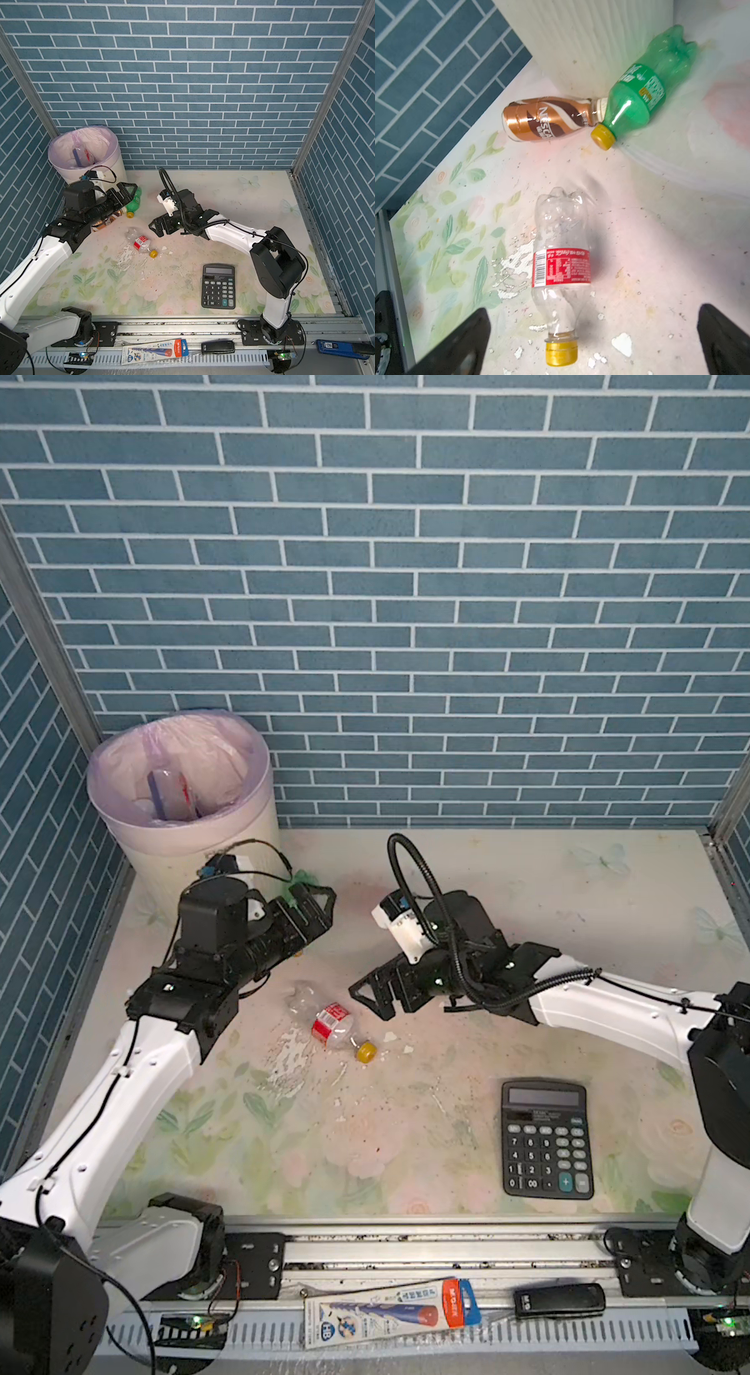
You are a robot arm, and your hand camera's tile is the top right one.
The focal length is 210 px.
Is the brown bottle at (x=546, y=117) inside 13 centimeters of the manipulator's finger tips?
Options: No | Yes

No

